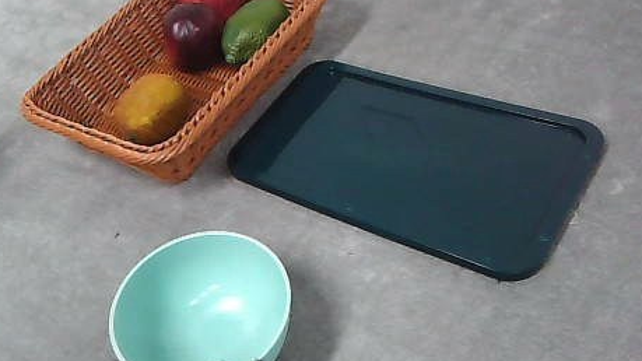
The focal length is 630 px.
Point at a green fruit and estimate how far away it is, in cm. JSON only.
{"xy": [255, 27], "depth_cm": 58.3}
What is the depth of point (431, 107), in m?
0.54
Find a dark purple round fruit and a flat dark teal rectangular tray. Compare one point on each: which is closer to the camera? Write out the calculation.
Dark purple round fruit: at (192, 34), depth ~ 59.6 cm
Flat dark teal rectangular tray: at (423, 165), depth ~ 50.3 cm
Depths: 50.3 < 59.6
Answer: flat dark teal rectangular tray
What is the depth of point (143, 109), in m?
0.55
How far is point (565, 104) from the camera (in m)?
0.52
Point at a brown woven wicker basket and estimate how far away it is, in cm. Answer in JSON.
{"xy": [130, 66], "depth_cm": 64.8}
